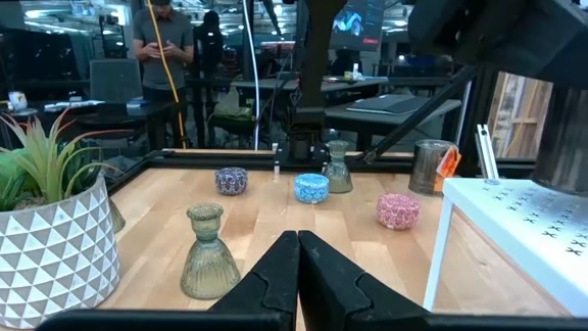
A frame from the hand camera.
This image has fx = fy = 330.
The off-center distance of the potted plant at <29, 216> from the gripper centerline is 21 centimetres to the left.
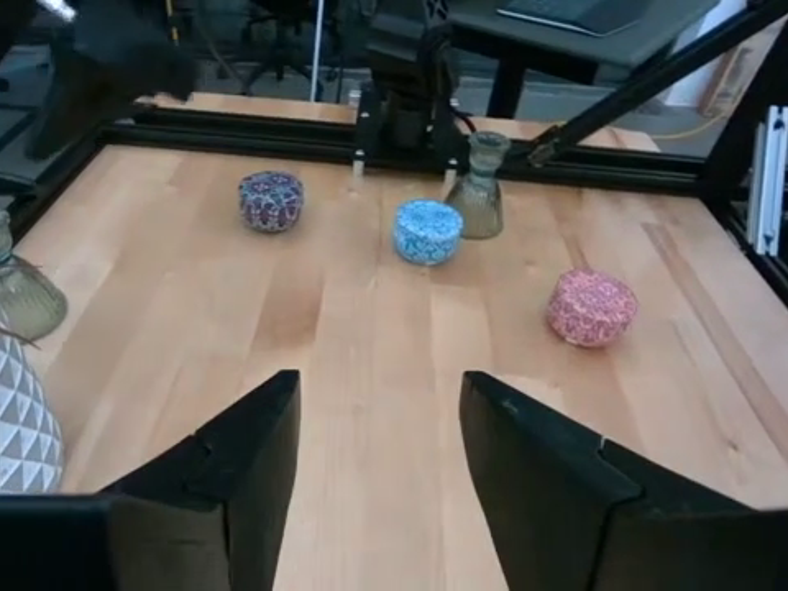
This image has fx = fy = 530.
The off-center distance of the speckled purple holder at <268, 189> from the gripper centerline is 7 centimetres to the left.
